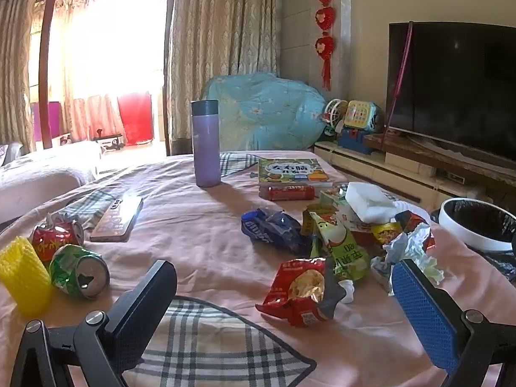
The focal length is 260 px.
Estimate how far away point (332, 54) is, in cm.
179.5
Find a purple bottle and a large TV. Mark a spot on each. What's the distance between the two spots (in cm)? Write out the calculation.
Purple bottle: pixel (205, 110), depth ≈ 53.2 cm
Large TV: pixel (479, 85), depth ≈ 96.4 cm
Offset across the image ≈ 119.6 cm
Depth offset = 96.4 − 53.2 = 43.2 cm
Straight-line distance = √(offset across the image² + depth offset²) = √(119.6² + 43.2²) = 127.2 cm
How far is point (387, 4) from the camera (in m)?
1.354
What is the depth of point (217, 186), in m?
0.585
